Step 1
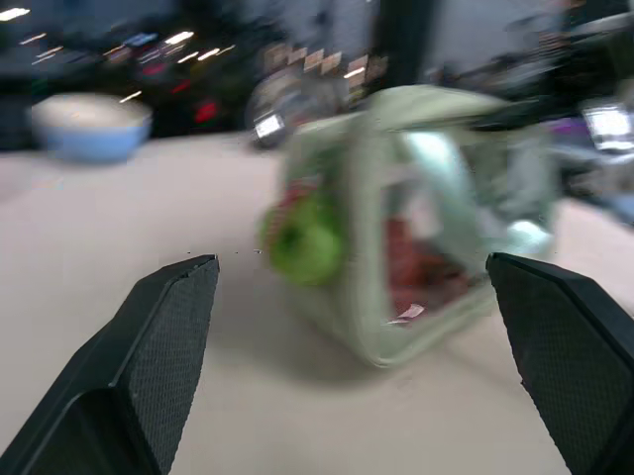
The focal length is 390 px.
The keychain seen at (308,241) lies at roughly 20.5cm from the camera.
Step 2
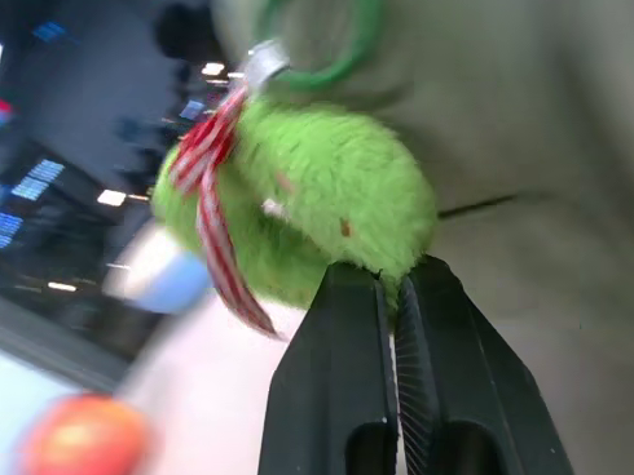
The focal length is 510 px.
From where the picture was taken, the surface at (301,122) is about 10.0cm away.
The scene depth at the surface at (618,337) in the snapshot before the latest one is 6.1cm.
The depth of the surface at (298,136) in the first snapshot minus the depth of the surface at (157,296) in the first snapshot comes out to 16.1cm.
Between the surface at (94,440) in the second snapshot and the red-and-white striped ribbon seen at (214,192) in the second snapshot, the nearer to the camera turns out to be the red-and-white striped ribbon seen at (214,192) in the second snapshot.
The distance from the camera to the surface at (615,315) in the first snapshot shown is 6.5cm.
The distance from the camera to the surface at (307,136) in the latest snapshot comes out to 9.6cm.
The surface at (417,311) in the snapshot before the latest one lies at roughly 25.0cm from the camera.
